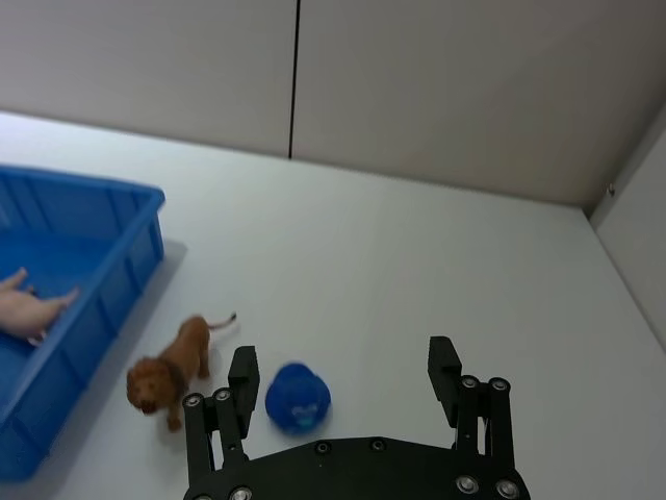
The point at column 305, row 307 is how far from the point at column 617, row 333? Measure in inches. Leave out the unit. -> 12.3
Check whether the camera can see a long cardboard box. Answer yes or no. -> no
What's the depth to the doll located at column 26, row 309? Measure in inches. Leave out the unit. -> 12.0
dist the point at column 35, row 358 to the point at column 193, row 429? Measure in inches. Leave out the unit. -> 6.4
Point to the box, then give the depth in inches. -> column 104, row 189, 14.5in
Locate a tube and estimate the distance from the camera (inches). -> not visible
